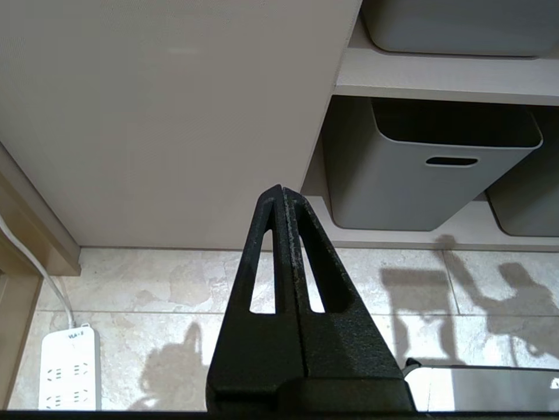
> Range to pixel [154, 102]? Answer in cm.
about 43.0 centimetres
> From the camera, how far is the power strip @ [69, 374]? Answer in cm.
about 64.1 centimetres
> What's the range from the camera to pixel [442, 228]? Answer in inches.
about 34.5 inches
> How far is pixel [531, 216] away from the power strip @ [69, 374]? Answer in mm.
about 945 millimetres
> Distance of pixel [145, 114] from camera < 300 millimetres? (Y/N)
N
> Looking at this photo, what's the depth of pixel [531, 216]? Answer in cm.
about 80.8 centimetres
